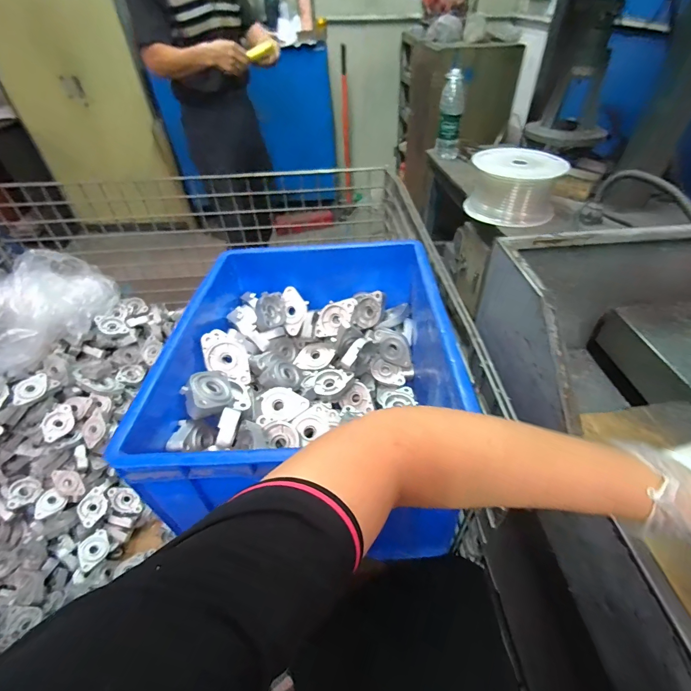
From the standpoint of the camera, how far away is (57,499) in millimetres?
1025

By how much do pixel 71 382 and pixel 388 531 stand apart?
3.405ft

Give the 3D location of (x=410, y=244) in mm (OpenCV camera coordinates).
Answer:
(139, -200, 773)

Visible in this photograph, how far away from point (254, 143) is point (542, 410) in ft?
5.920

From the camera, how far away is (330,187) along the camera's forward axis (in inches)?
46.23

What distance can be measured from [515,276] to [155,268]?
1.238 metres

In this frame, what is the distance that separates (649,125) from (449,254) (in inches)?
34.96

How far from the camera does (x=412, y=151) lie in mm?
2557

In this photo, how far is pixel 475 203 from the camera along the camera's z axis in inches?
54.34

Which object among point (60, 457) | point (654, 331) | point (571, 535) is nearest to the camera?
point (571, 535)

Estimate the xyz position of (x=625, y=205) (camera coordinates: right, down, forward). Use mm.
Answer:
(991, -484, 1294)

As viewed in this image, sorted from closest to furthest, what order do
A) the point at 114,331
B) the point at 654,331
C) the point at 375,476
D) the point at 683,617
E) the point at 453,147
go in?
the point at 375,476 → the point at 683,617 → the point at 654,331 → the point at 114,331 → the point at 453,147

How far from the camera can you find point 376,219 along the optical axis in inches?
46.88

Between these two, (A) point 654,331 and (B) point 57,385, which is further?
(B) point 57,385

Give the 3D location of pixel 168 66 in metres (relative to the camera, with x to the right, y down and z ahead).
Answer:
(-0.595, -0.943, 1.413)

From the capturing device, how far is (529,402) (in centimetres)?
46.9

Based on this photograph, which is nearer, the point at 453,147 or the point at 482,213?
the point at 482,213

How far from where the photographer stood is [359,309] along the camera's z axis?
84.1 centimetres

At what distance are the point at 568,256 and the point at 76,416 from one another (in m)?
1.259

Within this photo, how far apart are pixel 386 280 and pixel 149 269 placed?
94.7 centimetres

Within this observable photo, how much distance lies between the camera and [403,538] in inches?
21.06

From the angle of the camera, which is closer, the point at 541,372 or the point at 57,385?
the point at 541,372

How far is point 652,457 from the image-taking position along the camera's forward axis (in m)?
0.263
